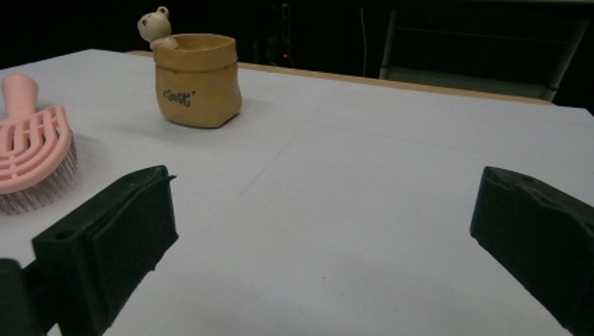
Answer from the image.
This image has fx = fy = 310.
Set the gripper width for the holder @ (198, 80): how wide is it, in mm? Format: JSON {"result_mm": 77}
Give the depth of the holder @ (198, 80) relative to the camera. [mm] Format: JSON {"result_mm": 276}
